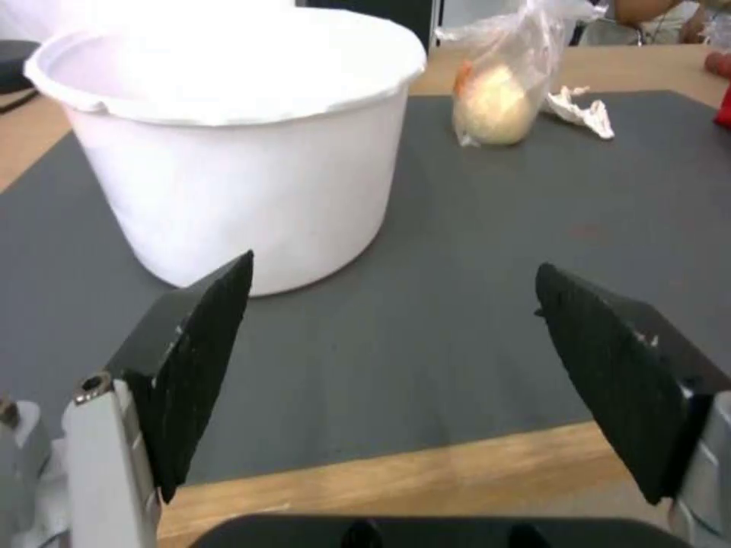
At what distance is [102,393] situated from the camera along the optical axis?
0.07 metres

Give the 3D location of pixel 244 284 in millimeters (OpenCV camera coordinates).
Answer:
(-38, 2, 120)

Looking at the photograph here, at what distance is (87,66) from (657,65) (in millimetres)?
860

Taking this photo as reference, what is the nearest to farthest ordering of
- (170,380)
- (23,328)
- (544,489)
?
(170,380) → (544,489) → (23,328)

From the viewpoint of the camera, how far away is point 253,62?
33.1cm

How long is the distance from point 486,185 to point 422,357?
0.574 ft

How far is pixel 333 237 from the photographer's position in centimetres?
21.4

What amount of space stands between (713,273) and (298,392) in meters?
0.28

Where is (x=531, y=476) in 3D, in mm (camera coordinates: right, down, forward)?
(73, 66, 161)

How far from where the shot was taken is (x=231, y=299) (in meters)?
0.11

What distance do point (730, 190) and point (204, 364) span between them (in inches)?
17.62

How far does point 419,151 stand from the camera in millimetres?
367

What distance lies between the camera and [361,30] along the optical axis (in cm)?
30.0

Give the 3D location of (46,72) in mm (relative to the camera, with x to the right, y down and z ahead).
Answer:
(-163, -79, 189)

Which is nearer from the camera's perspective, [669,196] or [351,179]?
[351,179]

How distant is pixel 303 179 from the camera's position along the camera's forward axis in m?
0.18

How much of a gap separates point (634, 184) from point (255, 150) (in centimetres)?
34.1

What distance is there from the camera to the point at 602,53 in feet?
2.37

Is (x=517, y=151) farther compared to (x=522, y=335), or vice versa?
(x=517, y=151)

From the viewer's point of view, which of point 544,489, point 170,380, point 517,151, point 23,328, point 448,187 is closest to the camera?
point 170,380

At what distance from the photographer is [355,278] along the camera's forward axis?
0.23 meters

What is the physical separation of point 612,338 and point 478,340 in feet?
0.37

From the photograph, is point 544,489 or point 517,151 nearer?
point 544,489
